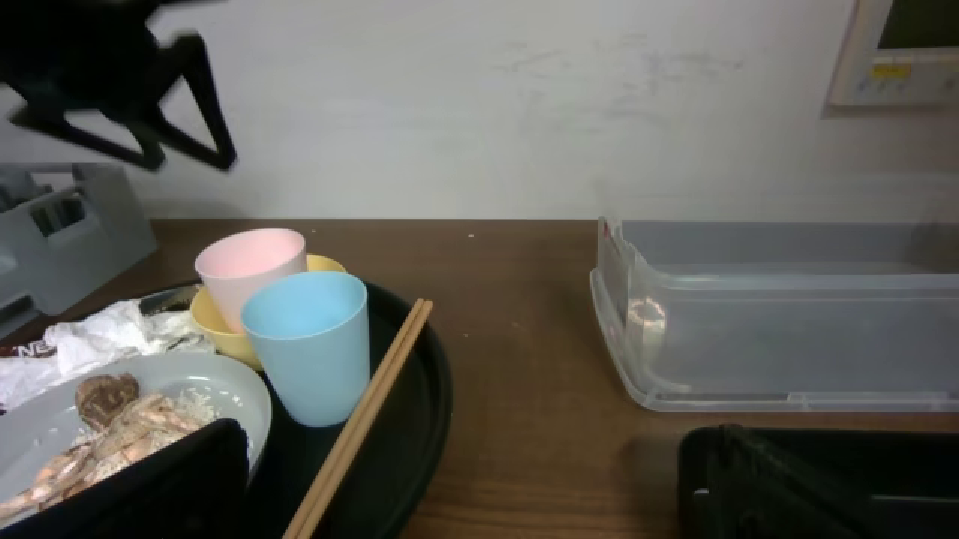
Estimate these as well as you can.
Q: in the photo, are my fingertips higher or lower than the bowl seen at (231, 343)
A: Lower
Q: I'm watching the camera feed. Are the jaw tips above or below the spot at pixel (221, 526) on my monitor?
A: Above
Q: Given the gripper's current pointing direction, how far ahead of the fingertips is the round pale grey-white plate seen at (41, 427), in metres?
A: Approximately 0.174 metres
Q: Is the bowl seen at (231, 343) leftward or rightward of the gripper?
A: Left
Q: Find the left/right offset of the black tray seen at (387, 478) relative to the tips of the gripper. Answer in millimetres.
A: 53 millimetres left
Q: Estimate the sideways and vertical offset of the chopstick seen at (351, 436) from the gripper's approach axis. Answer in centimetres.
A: 7.6 centimetres left, then 14.5 centimetres down
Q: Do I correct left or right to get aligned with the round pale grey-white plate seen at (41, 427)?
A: Left
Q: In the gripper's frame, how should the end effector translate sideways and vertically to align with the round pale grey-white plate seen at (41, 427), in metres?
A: 0.290 metres left, then 0.159 metres down
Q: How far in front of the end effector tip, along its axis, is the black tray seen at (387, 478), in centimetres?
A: Approximately 13.8 centimetres
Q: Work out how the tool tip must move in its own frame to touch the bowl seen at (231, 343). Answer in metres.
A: 0.178 metres left, then 0.125 metres down, then 0.223 metres forward
